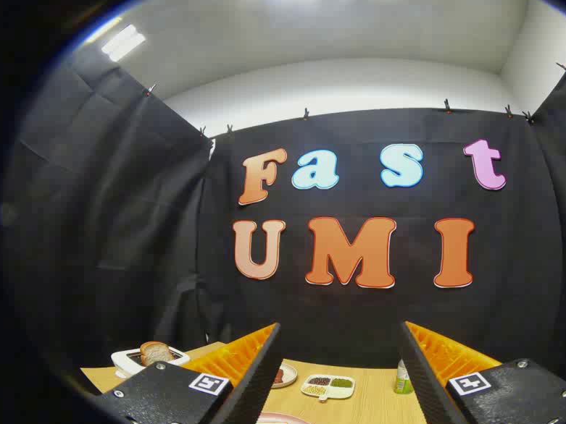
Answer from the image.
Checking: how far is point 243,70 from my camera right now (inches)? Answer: 103.7 in
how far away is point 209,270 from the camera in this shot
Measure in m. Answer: 1.324 m
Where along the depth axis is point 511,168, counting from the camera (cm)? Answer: 76.3 cm
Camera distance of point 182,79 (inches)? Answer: 107.7 in
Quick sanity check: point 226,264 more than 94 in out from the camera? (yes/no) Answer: no
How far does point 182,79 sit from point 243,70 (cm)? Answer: 97.3 cm
